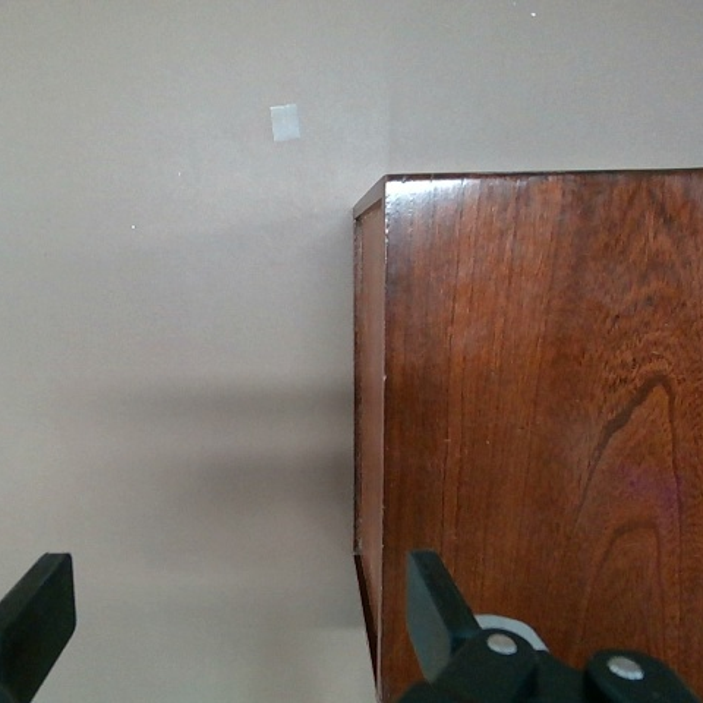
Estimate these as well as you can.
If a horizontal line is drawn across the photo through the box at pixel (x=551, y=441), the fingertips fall below it.
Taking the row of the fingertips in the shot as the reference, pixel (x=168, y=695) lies below it.
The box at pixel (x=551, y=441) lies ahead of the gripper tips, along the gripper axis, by 16.6 cm.
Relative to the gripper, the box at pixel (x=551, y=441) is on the right.
